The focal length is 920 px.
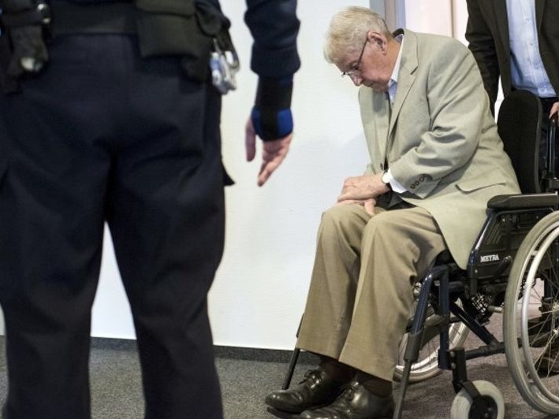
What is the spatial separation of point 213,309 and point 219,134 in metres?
2.09

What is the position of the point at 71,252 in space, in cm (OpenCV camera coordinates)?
(-23, 5, 102)

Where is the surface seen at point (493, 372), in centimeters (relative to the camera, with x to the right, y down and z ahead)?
(65, 49, 277)

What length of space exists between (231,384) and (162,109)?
1870 millimetres

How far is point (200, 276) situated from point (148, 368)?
0.42 feet

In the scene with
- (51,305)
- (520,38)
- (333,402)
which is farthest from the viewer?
(520,38)

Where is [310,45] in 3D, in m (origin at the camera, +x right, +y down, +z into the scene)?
(0.10, -0.52, 2.92)

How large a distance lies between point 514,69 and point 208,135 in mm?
1768

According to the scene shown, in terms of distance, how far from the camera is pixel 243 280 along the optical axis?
3.12m

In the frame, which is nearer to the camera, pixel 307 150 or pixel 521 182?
pixel 521 182

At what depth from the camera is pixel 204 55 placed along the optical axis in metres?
1.05

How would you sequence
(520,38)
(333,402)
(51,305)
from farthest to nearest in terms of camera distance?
1. (520,38)
2. (333,402)
3. (51,305)

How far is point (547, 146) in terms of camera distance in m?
2.39

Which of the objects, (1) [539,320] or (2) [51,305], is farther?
(1) [539,320]

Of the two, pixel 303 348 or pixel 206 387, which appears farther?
pixel 303 348

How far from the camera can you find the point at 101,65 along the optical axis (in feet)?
3.26

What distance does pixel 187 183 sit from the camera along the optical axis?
3.46 ft

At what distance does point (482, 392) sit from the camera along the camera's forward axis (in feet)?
6.80

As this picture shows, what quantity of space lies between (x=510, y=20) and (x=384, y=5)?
1.36 ft

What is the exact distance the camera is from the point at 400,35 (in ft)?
7.89

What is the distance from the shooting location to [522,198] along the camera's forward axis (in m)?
2.10

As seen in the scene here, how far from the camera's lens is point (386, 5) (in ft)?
9.40

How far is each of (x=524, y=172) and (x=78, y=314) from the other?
1563mm
